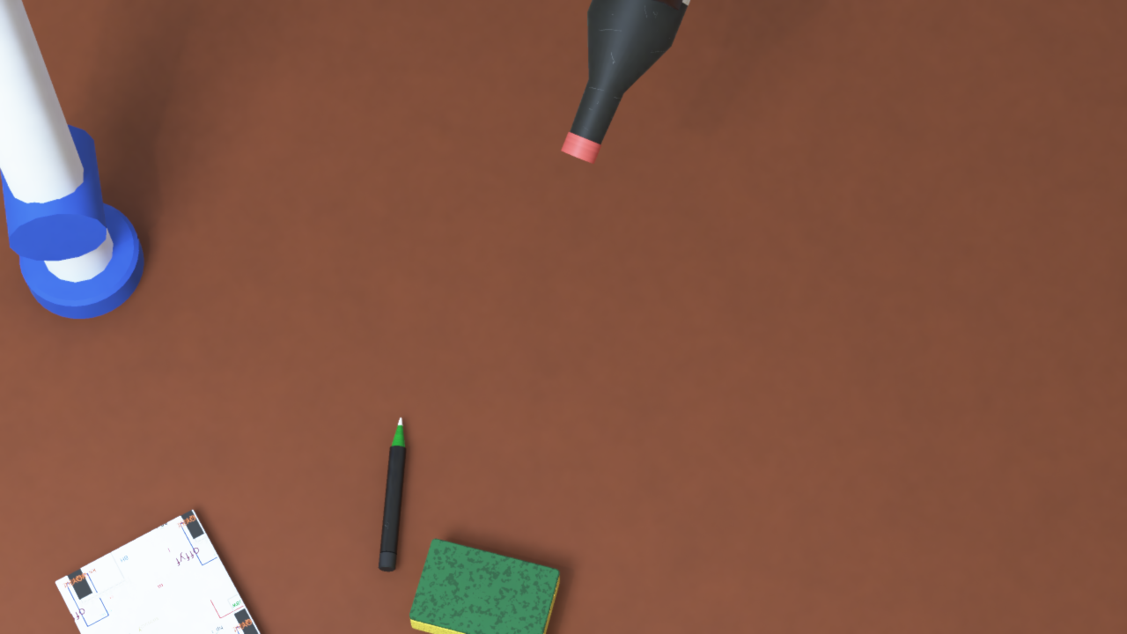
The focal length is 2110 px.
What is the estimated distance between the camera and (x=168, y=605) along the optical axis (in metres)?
1.82

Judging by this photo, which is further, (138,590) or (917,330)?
(917,330)

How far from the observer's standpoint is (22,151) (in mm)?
1709

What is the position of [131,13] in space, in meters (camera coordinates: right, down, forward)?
(-0.429, -0.301, 2.091)

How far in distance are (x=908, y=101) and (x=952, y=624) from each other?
52.7cm

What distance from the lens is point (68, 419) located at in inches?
75.06

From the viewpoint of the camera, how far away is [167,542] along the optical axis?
184.3cm

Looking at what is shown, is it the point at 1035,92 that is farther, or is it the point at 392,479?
the point at 1035,92

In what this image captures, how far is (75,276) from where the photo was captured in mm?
1917

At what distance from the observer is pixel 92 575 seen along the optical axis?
6.004 feet

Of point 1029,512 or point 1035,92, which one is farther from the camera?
point 1035,92

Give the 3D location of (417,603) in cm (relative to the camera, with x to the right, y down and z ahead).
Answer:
(-12.5, 24.5, 180.2)

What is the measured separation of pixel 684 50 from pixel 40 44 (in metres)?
0.63

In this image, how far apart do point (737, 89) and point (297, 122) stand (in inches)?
16.91

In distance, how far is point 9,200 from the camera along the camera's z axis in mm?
1809

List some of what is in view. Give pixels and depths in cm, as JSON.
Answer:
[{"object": "marker", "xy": [393, 502], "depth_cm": 185.9}]

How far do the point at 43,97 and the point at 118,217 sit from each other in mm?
295

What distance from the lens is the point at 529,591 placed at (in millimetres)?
1807
